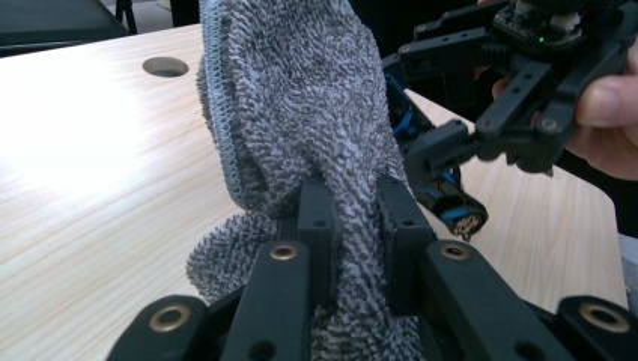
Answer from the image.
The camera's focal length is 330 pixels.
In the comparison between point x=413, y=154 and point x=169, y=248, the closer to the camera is point x=413, y=154.
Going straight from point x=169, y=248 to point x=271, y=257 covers 7.1 in.
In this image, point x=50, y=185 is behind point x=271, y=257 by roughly 6.5 in.
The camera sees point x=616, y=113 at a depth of 5.2 in.
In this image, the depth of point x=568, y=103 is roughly 5.2 in.
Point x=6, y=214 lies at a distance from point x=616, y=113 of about 13.2 in.
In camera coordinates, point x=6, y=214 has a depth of 8.3 in.
